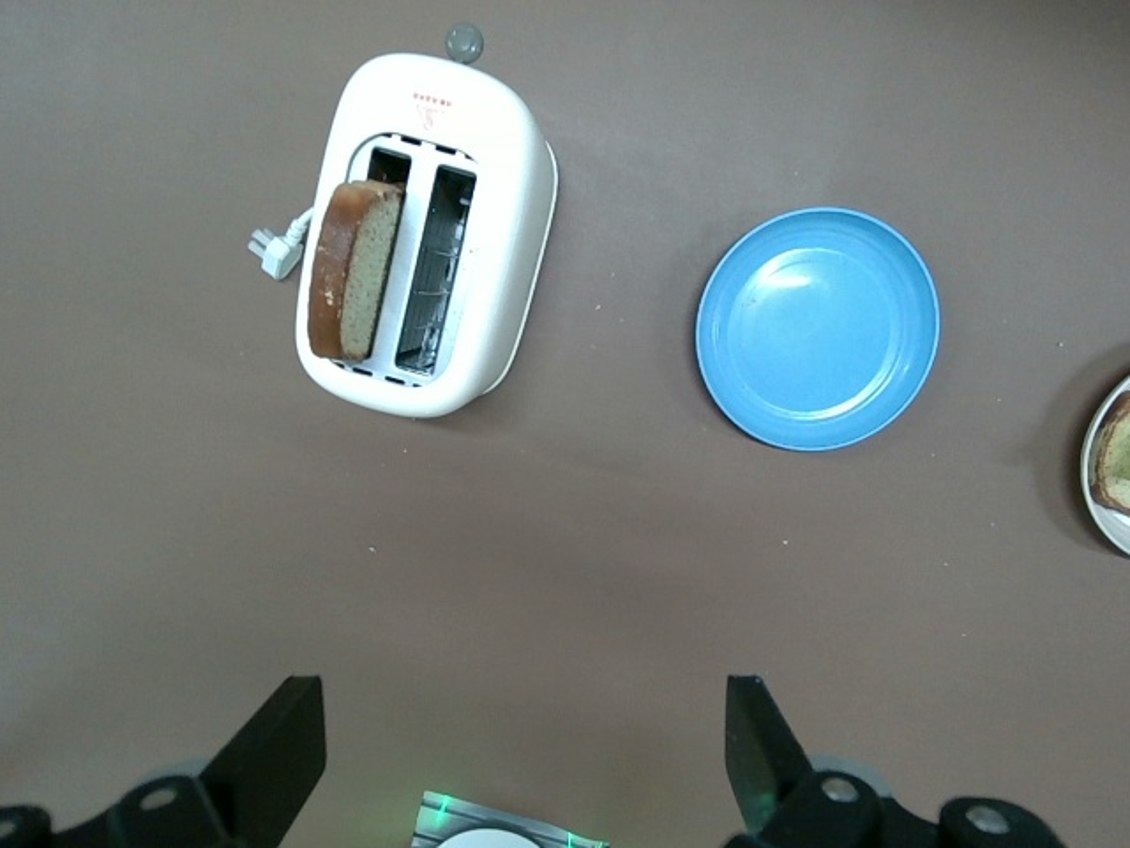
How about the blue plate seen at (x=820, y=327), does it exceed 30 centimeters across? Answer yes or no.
No
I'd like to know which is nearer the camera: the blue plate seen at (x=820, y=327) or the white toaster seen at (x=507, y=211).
white toaster
